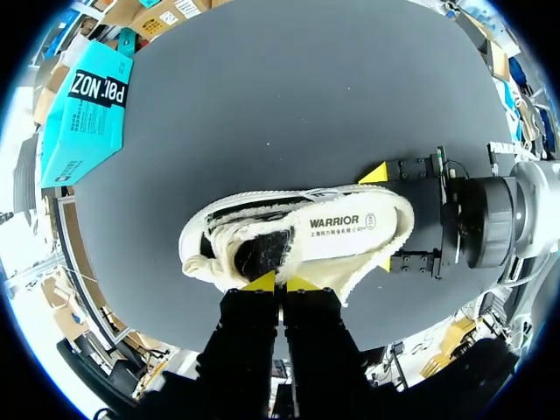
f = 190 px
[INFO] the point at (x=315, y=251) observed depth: 19 centimeters
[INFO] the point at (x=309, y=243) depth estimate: 19 centimeters
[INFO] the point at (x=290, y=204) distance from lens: 19 centimeters
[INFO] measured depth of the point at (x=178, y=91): 21 centimeters
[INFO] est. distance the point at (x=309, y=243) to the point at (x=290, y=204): 5 centimeters
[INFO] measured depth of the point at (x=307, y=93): 19 centimeters
